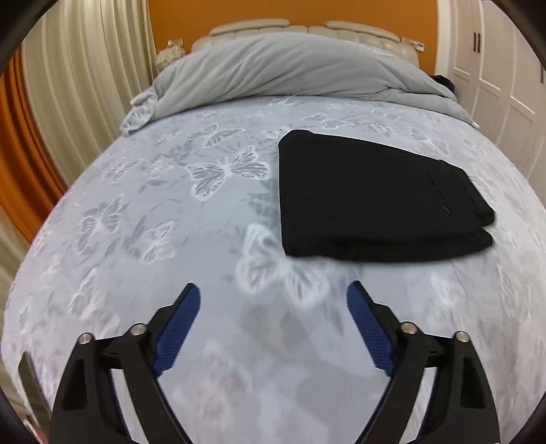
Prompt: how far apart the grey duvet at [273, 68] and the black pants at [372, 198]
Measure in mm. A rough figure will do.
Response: 642

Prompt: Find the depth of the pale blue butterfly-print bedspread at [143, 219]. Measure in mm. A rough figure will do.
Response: 286

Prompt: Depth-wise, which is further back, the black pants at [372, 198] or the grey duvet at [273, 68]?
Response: grey duvet

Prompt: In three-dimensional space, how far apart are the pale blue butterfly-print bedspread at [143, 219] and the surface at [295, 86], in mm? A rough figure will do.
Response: 687

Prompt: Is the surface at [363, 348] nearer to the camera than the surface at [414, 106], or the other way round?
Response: surface at [363, 348]

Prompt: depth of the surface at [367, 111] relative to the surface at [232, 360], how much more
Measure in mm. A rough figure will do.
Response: 410

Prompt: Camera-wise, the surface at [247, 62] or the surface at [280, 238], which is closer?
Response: surface at [280, 238]

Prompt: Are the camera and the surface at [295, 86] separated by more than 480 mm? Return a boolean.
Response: True

